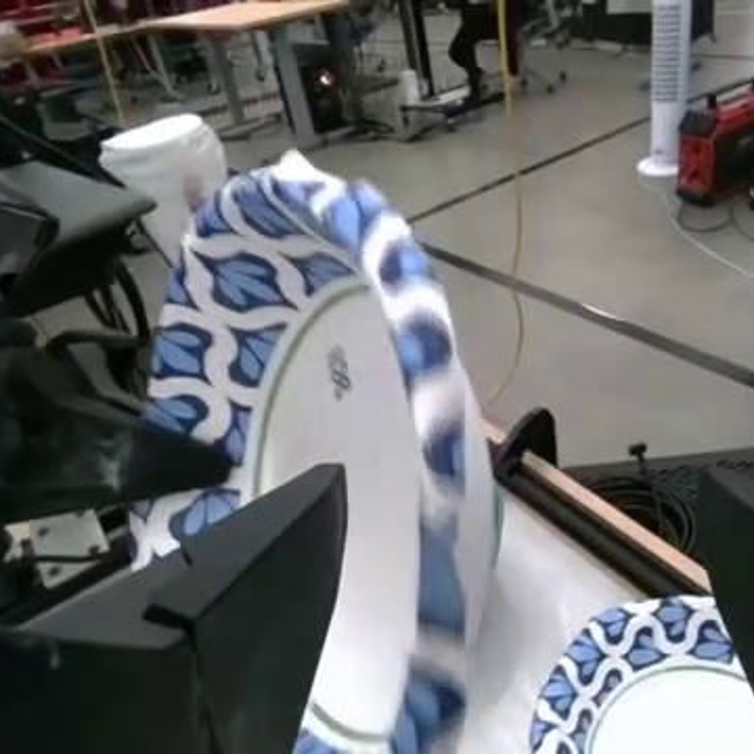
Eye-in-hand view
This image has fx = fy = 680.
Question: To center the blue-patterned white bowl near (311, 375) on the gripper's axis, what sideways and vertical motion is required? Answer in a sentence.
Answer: To center the blue-patterned white bowl near (311, 375) on the tool axis, the gripper moves 62 millimetres to the left and 25 millimetres down.

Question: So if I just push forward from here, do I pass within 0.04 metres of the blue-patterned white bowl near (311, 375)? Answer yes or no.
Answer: No.

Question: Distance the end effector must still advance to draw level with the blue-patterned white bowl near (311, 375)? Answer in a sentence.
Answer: The along-axis distance from the fingertips to the blue-patterned white bowl near (311, 375) works out to 125 millimetres.

